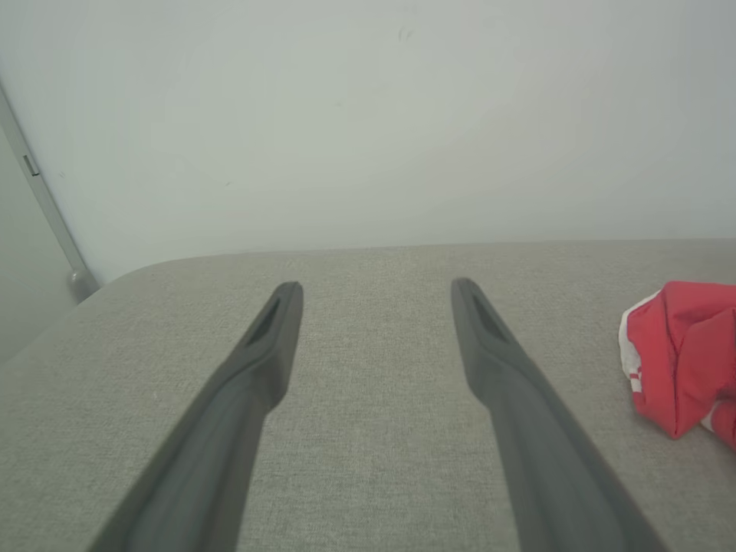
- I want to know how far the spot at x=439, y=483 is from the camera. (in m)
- 0.208 m.
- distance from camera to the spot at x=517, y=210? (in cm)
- 62.8 cm.
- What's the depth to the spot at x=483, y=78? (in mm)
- 534 mm.
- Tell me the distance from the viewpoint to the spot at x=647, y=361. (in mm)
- 223 mm.
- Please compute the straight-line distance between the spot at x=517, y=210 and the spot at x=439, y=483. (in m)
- 0.525 m.
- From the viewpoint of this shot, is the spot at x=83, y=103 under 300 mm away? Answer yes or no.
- No.
